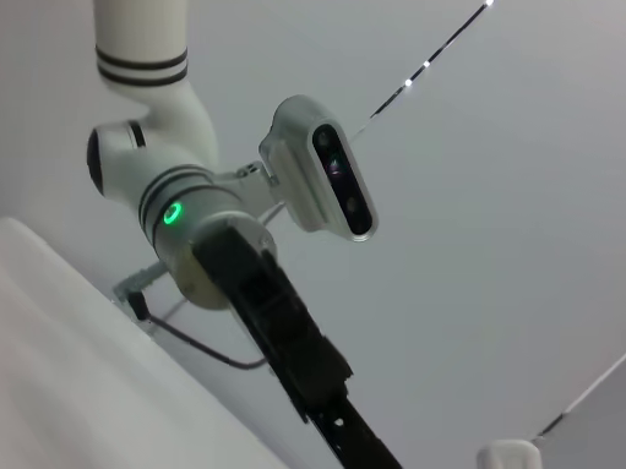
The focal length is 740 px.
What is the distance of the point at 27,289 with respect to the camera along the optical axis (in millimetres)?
640

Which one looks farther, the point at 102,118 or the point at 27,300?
the point at 102,118

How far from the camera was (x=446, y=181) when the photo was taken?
2.704 ft

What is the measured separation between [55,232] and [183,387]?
21.6 cm

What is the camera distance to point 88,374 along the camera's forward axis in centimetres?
60.9

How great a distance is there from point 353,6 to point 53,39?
12.35 inches

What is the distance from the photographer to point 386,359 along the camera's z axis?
0.846m

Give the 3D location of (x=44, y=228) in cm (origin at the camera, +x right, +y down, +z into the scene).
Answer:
(-28.3, -0.7, 79.9)

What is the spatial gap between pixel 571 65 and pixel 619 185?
0.478ft

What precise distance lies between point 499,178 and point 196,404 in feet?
1.337

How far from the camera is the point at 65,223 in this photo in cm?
80.4

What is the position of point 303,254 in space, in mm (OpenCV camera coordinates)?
(-11, 22, 829)

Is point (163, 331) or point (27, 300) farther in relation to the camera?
point (163, 331)

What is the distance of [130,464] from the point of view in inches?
21.73

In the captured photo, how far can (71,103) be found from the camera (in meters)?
0.786

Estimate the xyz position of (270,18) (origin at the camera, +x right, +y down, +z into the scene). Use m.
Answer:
(-0.046, -0.231, 0.794)

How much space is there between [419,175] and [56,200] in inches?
15.42

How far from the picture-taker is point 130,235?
0.818 metres

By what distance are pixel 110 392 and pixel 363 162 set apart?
365 millimetres

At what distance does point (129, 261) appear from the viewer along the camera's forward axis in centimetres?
81.8

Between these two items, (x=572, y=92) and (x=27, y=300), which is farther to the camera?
(x=572, y=92)
